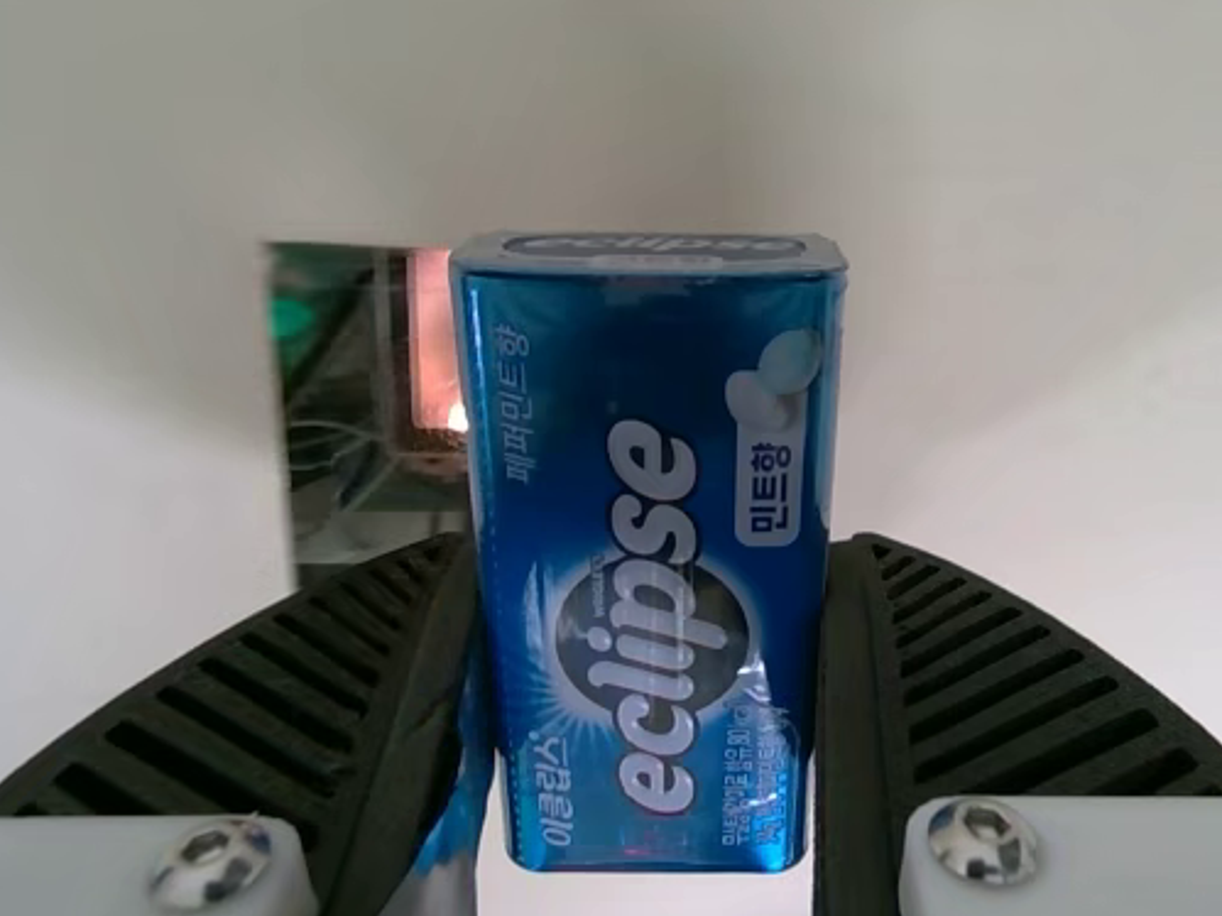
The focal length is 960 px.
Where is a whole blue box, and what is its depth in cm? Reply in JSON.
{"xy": [650, 371], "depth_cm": 9.5}
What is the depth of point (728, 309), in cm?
9.3
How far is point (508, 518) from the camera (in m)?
0.102
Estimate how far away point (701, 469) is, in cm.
9.9
